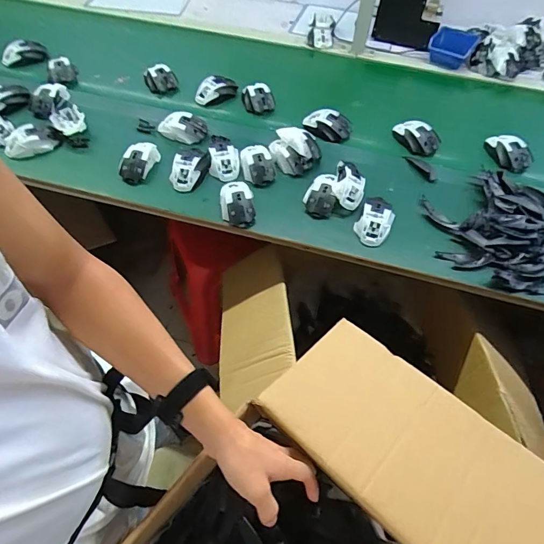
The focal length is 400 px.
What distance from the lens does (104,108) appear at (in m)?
0.990

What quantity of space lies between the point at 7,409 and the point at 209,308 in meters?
0.859

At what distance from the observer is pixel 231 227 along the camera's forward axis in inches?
32.57

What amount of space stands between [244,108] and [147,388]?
80.7cm

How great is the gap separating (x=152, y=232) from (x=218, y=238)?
0.593m

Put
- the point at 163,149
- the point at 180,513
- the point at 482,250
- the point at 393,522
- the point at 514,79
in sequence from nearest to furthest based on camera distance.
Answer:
the point at 393,522 < the point at 180,513 < the point at 482,250 < the point at 163,149 < the point at 514,79

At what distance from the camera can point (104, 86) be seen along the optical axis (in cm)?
105.8

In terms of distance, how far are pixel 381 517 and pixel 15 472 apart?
33.7 centimetres

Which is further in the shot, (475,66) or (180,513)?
(475,66)

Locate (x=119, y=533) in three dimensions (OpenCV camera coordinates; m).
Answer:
(-0.182, 0.312, 0.479)

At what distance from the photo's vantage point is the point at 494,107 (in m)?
1.135

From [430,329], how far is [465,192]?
35.3 centimetres

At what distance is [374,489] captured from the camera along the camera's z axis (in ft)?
1.385

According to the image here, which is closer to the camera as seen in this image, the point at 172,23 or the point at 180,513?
the point at 180,513

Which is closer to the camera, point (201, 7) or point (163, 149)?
point (163, 149)

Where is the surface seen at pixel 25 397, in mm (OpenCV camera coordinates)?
(-189, 96, 308)

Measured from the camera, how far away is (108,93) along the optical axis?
1046 millimetres

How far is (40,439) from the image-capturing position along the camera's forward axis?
1.041ft

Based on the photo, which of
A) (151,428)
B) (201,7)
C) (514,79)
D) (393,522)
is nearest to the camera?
(393,522)

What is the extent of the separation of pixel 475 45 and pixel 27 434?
4.545ft

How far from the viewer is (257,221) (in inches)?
32.57

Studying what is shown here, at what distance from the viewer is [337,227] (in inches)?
32.08

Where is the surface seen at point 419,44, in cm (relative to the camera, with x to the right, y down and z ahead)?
(44.5, -68.9, 121.7)
